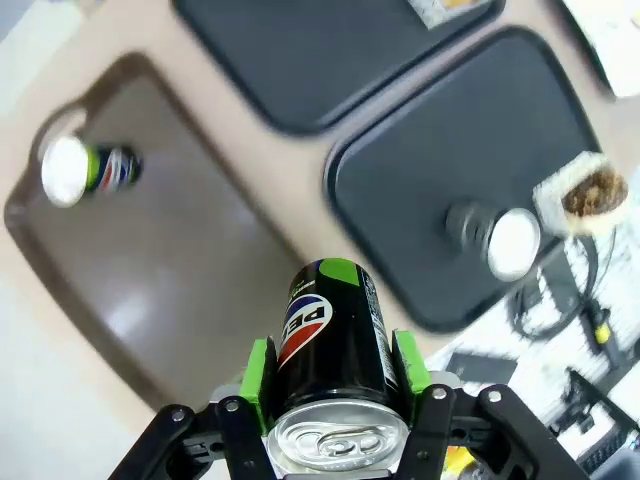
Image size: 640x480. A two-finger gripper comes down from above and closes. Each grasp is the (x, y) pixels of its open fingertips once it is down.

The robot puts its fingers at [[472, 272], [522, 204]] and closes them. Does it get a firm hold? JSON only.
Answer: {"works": true}

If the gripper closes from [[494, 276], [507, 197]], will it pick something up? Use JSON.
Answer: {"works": true}

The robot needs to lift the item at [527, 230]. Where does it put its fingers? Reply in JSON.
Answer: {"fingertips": [[481, 276], [513, 199]]}

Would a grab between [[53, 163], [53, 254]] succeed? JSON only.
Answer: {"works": false, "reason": "finger_hits_object"}

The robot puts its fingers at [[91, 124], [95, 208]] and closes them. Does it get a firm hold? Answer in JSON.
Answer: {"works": true}

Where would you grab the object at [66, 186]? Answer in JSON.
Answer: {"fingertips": [[80, 127], [83, 208]]}

